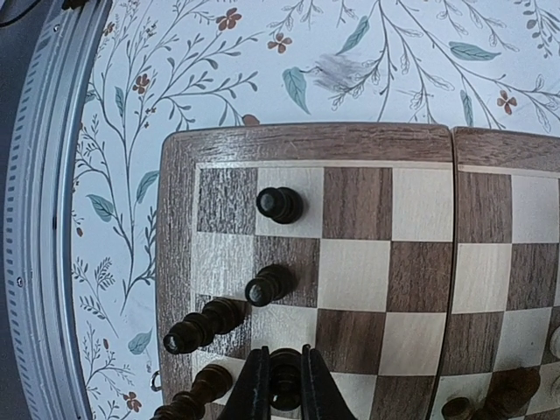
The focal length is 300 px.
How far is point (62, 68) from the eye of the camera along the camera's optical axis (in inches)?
8.58

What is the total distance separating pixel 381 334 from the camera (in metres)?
0.12

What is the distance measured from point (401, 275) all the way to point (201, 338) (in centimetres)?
8.4

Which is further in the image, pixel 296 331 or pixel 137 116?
pixel 137 116

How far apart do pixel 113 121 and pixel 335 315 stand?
19.8 cm

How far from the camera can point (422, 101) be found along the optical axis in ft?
0.47

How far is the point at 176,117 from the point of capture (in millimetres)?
177

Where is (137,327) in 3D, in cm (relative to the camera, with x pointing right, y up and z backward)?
(-9.7, -8.1, -17.5)

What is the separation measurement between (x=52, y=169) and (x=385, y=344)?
0.916 ft

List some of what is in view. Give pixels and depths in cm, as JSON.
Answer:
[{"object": "rail", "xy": [35, 218], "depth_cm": 21.0}]

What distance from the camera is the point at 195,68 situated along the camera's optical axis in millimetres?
177

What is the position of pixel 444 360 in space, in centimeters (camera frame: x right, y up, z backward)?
(7.2, -6.8, -10.7)

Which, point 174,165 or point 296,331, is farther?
point 174,165

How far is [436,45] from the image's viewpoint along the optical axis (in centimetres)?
14.1

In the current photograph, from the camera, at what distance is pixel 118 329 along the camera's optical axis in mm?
179

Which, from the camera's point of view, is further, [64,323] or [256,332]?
[64,323]

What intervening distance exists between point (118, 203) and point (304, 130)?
0.14 metres

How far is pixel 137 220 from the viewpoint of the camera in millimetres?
179
